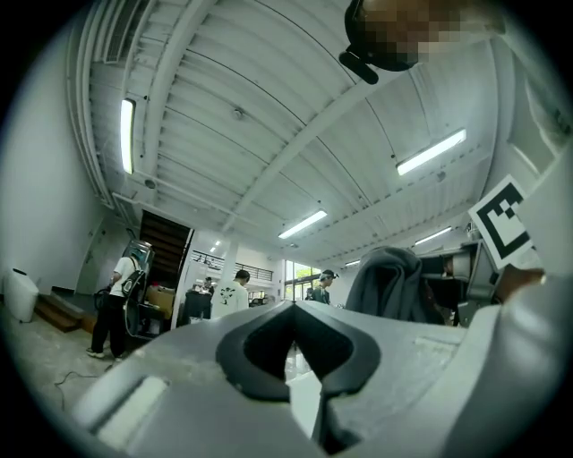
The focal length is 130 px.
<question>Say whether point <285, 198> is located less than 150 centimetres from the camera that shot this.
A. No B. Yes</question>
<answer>A. No</answer>
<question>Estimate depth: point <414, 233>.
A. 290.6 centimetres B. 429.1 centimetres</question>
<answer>A. 290.6 centimetres</answer>
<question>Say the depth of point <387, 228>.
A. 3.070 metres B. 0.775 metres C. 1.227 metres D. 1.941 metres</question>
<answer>A. 3.070 metres</answer>
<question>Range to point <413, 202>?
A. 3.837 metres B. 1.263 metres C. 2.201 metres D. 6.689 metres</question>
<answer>C. 2.201 metres</answer>
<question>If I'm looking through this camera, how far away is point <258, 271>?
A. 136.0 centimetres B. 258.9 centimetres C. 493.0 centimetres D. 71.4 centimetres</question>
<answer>C. 493.0 centimetres</answer>
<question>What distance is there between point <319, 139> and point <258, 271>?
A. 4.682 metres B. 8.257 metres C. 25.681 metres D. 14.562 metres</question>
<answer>A. 4.682 metres</answer>
